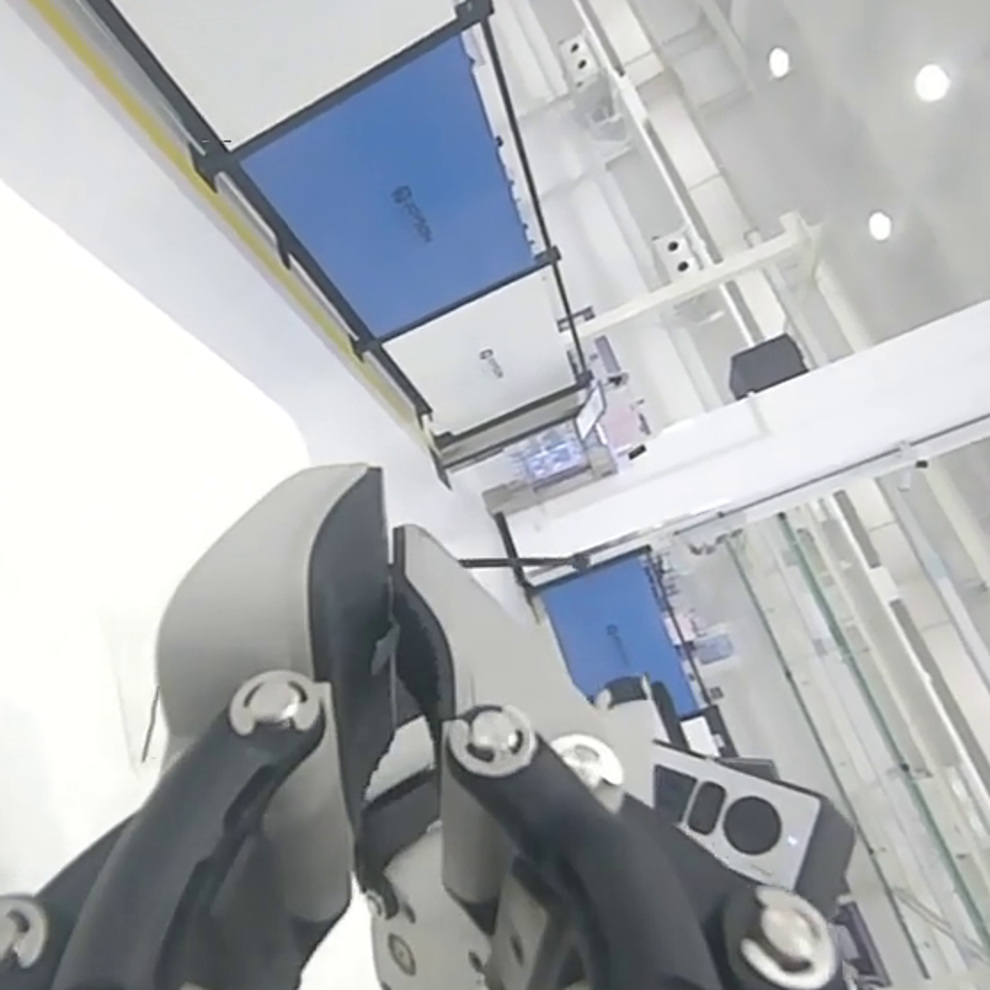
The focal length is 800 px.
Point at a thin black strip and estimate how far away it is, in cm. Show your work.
Pixel: (477, 6)
Opposite edges: (230, 166), (490, 1)
Span in pixels = sqrt((490 - 230)**2 + (166 - 1)**2) = 308 px
Real span ~ 81.6 cm
Depth = focal length * real span / span in pixels = 800 * 81.6 / 308 = 211.9 cm
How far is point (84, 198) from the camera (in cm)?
158.9
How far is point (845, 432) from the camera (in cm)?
312.2
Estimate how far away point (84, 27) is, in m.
1.83
